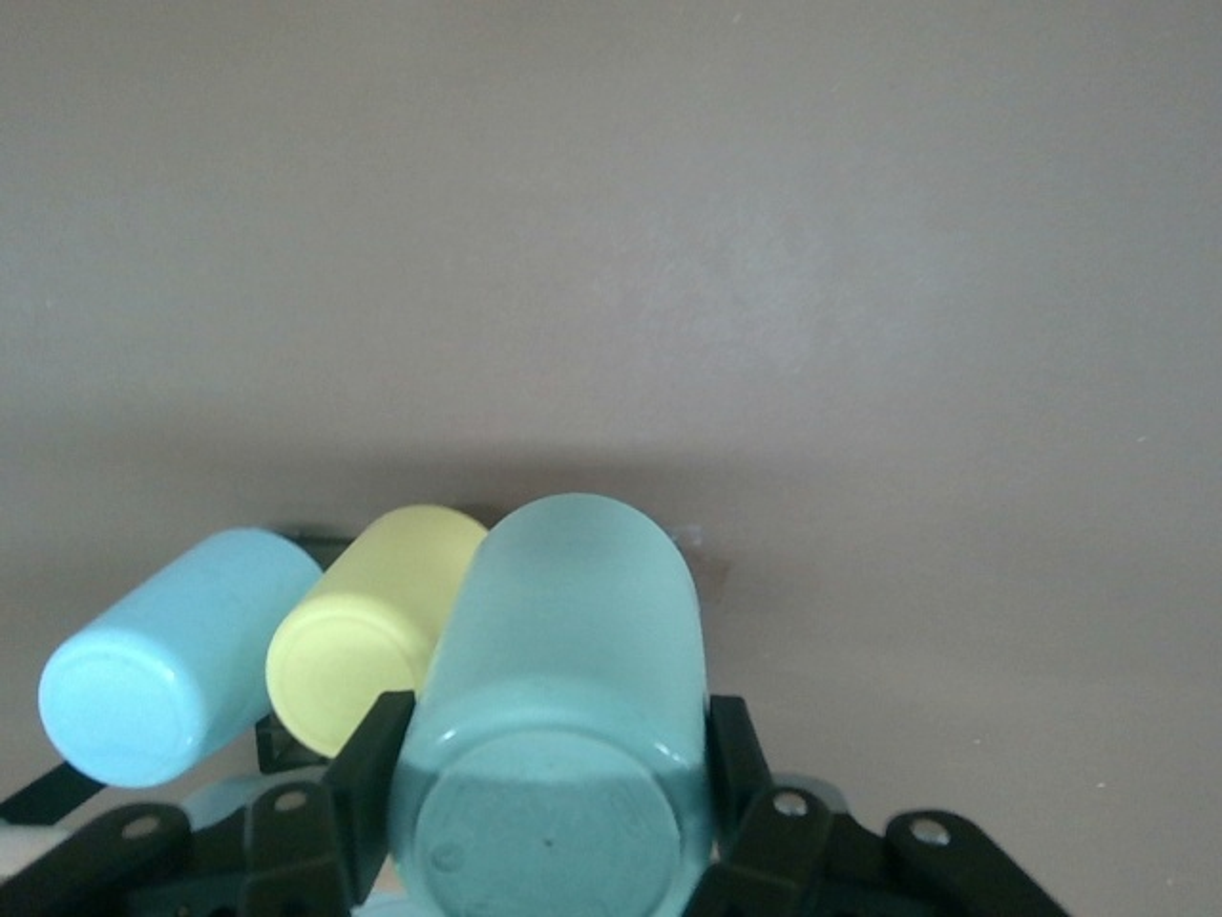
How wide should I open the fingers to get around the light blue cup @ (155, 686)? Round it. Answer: 6cm
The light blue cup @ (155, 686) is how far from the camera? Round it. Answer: 23cm
